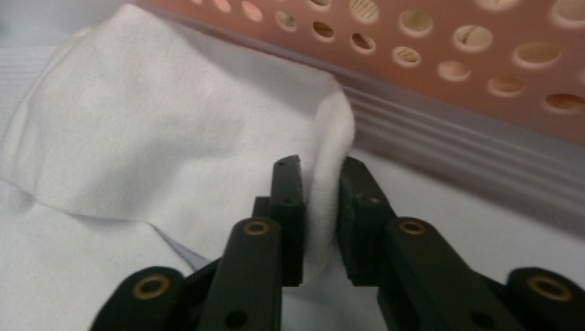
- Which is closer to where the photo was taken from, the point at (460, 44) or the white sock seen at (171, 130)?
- The point at (460, 44), I think.
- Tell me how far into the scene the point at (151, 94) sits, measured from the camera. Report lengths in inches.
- 4.7in from the camera.
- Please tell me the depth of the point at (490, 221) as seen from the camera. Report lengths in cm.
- Approximately 10.0cm.
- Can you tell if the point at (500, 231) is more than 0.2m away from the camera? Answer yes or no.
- no
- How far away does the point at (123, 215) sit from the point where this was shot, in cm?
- That's 10.7cm.
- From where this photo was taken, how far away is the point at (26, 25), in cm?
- Approximately 17.3cm.
